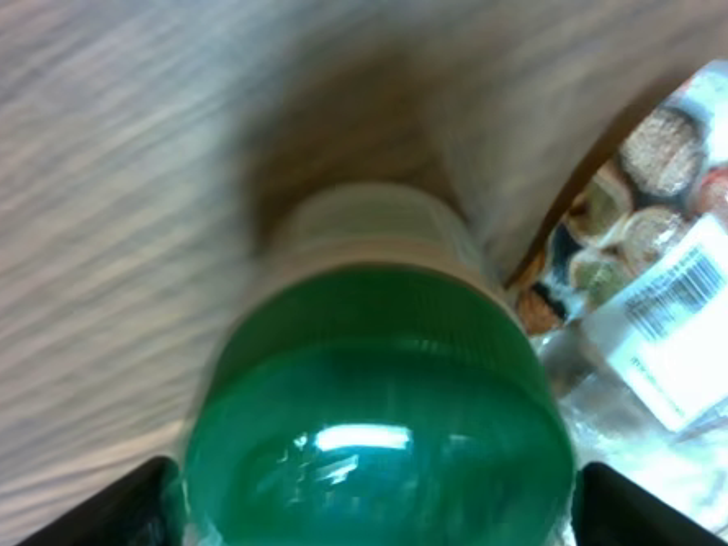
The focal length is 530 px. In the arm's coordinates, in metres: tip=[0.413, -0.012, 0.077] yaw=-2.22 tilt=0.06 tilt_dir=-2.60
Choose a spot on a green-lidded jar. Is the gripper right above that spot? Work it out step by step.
Green-lidded jar: at (378, 460)
Spot straight below the gripper: (381, 486)
Offset right in the picture ≈ -0.001 m
Offset up in the picture ≈ 0.019 m
Picture right, in the arm's axes = (cos(yaw), sin(yaw)) = (cos(-2.22), sin(-2.22)) = (-0.605, -0.797)
Picture up, in the arm's axes = (-sin(yaw), cos(yaw)) = (0.797, -0.605)
Move = offset right × picture right + offset up × picture up = -0.001 × (-0.605, -0.797) + 0.019 × (0.797, -0.605) = (0.016, -0.011) m
Target = tip + move = (0.413, -0.012) + (0.016, -0.011) = (0.429, -0.023) m
Distance to move = √(0.016² + (-0.011)²) = 0.019 m
Lined up (within 0.02 m)? 0.019 < 0.02, so yes
